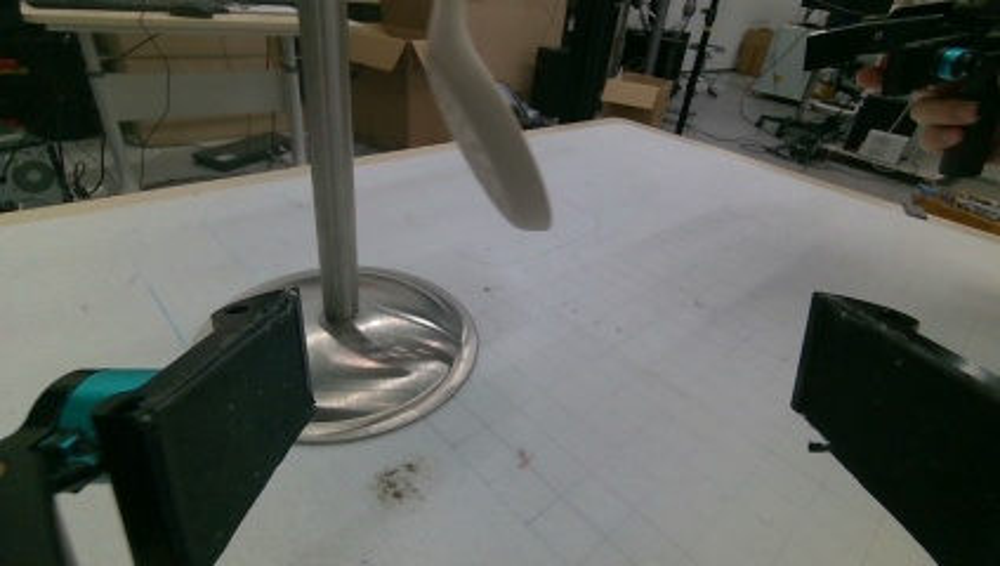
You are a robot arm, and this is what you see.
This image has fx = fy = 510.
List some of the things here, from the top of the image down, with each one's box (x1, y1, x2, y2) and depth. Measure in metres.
1. metal stand: [250, 0, 476, 443]; 0.278 m
2. white desk: [21, 2, 307, 191]; 1.582 m
3. cardboard box: [349, 24, 450, 149]; 2.194 m
4. cardboard box: [736, 28, 774, 75]; 3.983 m
5. metal stand: [78, 33, 139, 193]; 1.545 m
6. cardboard box: [601, 73, 672, 127]; 2.547 m
7. white desk: [0, 123, 1000, 566]; 0.268 m

